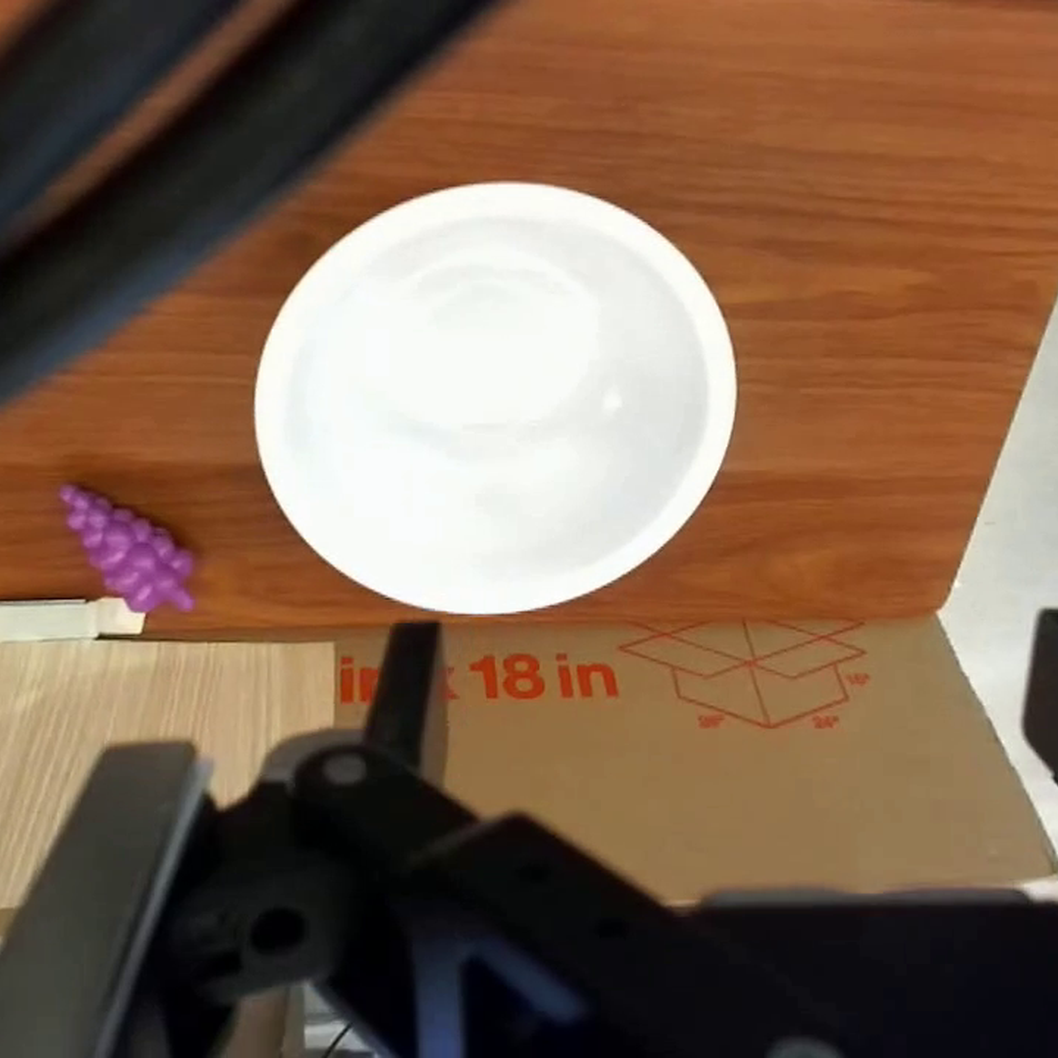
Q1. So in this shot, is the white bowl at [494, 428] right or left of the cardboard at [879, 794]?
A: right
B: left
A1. B

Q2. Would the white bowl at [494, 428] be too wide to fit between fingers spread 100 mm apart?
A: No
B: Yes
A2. B

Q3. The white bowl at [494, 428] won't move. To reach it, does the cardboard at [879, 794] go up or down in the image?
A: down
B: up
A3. B

